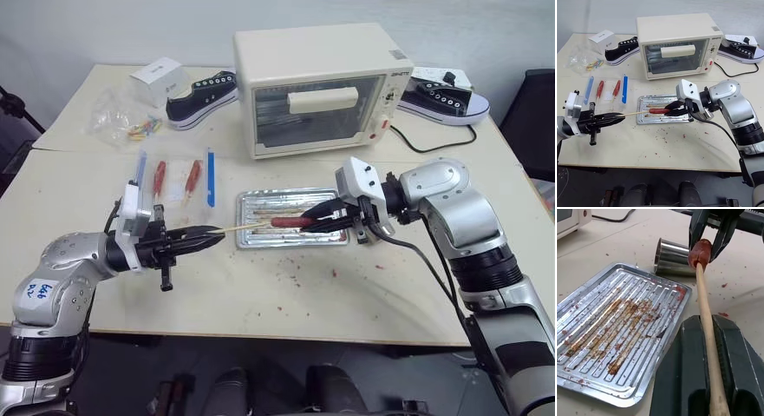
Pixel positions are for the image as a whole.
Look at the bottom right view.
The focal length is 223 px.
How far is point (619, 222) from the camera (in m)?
0.561
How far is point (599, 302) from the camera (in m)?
0.287
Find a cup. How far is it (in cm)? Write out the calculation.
Location: (672, 257)
Opposite edges: (674, 274), (676, 243)
Size in the image = sqrt((676 - 674)**2 + (274 - 243)**2) = 31 px
Actual size ~ 5.2 cm
Distance = focal length * actual size / size in the image = 223 * 5.2 / 31 = 37.4 cm
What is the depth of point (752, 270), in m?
0.462
